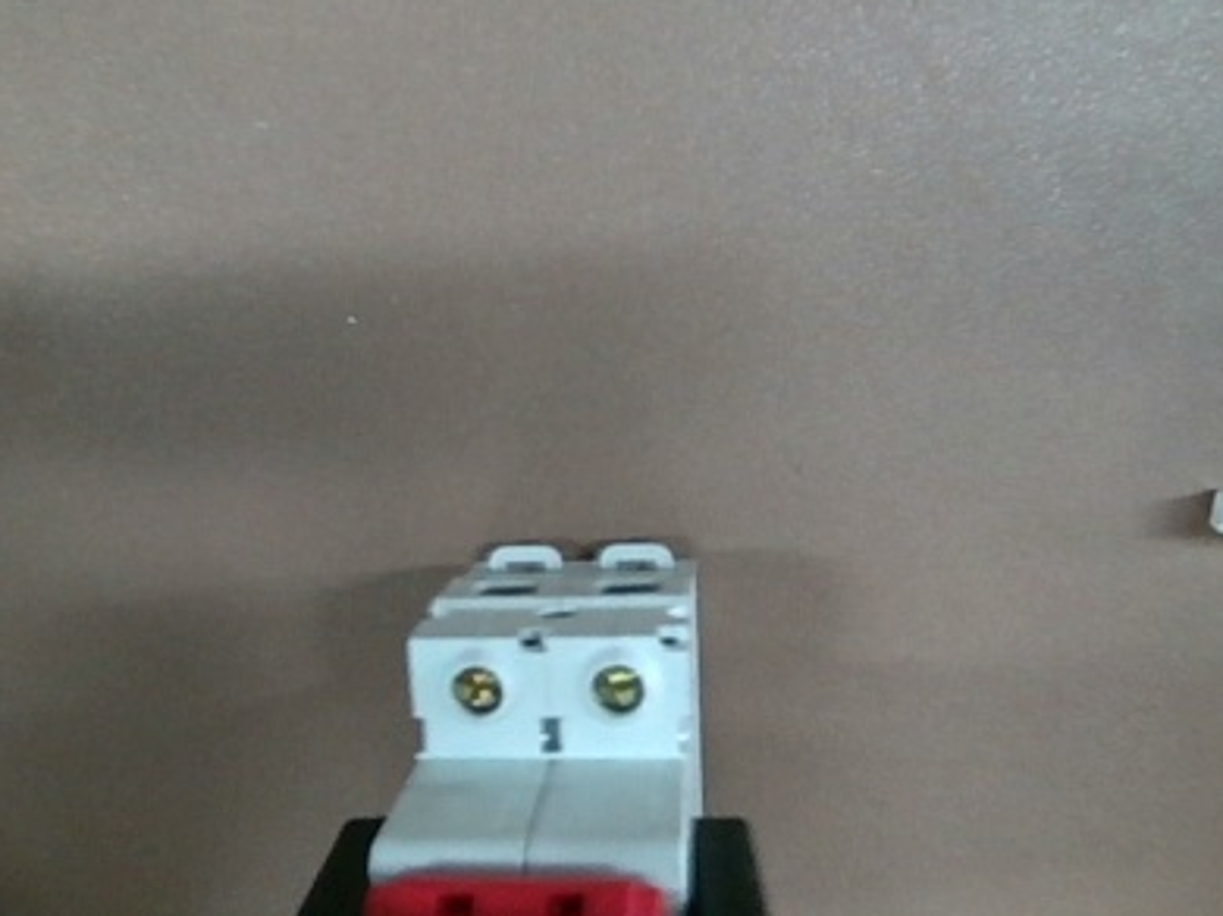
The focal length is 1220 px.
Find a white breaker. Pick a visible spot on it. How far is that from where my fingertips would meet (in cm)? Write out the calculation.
Where the fingertips would meet: at (542, 882), depth ~ 16.4 cm
White breaker: at (534, 845), depth ~ 13.6 cm
Forward = object depth - fingertip depth = 13.6 - 16.4 = -2.8 cm
Right of the fingertips ~ 0.1 cm
Down from the fingertips ~ -1.4 cm
Distance = sqrt(forward**2 + right**2 + down**2) = sqrt((-2.8)**2 + 0.1**2 + (-1.4)**2) = 3.1 cm
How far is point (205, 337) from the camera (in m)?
0.191
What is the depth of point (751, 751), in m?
0.200
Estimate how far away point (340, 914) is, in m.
0.135
